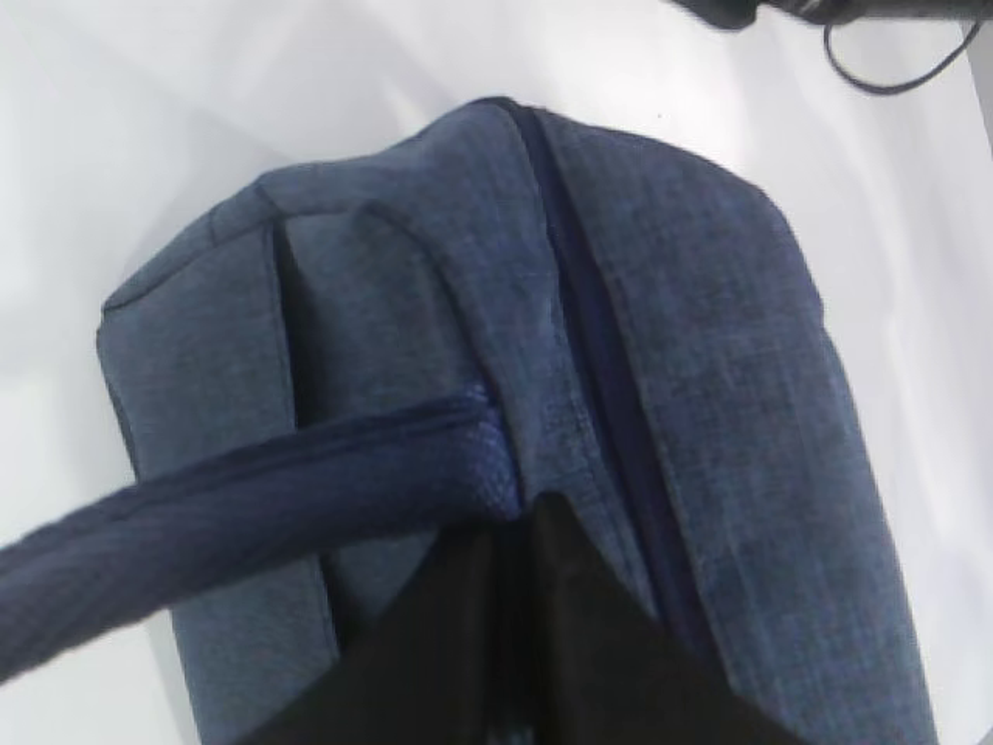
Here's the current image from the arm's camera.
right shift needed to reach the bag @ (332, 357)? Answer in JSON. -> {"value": false}
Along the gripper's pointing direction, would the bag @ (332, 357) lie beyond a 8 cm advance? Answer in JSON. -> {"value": false}
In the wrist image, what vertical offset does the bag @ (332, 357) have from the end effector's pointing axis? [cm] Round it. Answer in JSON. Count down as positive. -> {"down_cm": -2}
